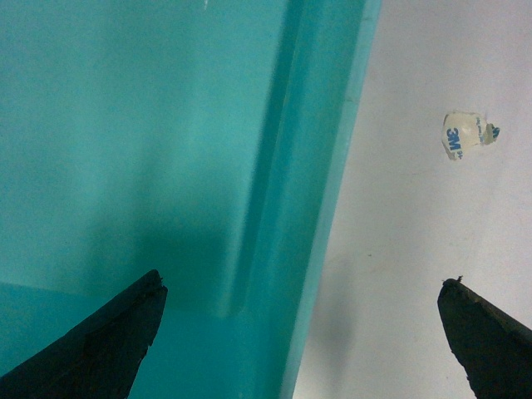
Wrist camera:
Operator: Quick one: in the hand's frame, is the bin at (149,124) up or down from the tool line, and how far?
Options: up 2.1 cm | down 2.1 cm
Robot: up 2.1 cm
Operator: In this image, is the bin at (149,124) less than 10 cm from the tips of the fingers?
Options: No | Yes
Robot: No
